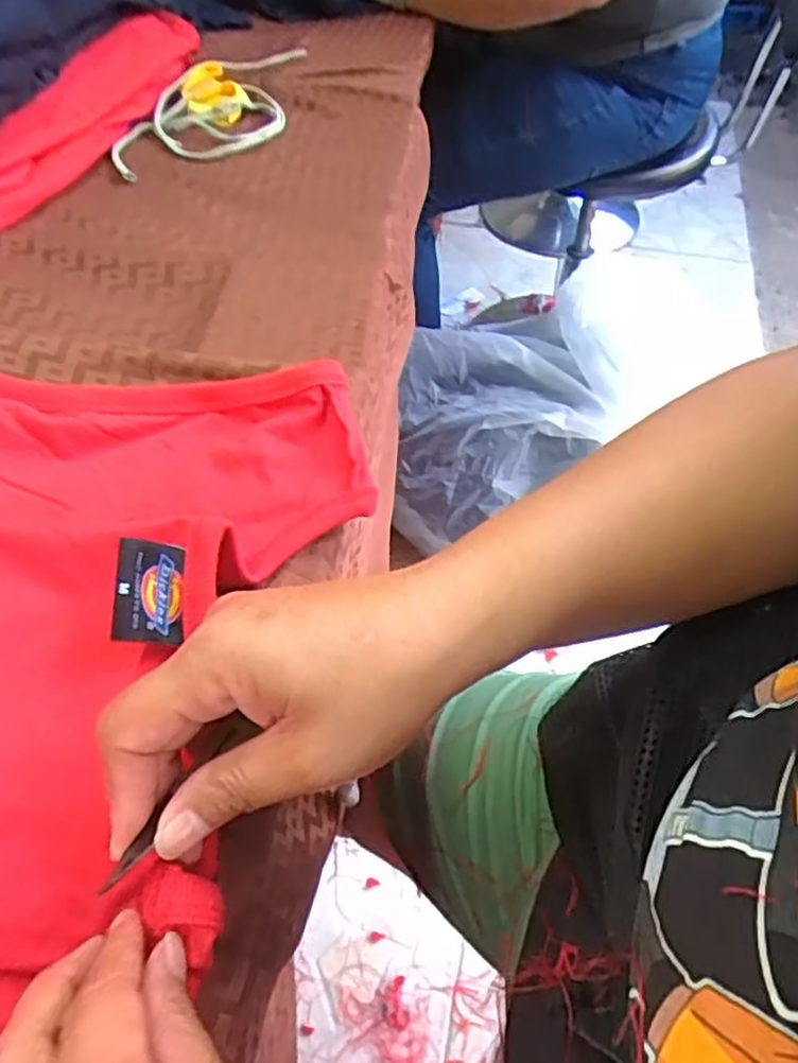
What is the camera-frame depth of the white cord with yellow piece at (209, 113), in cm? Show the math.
Edges: (114, 166), (307, 51)
Real size parallel to the image plane: about 20.1 cm
Size in pixels = sqrt((307 - 114)^2 + (166 - 51)^2) = 225 px
Focal length: about 730 px
Distance = focal length * real size / size in pixels = 730 * 20.1 / 225 = 65.2 cm
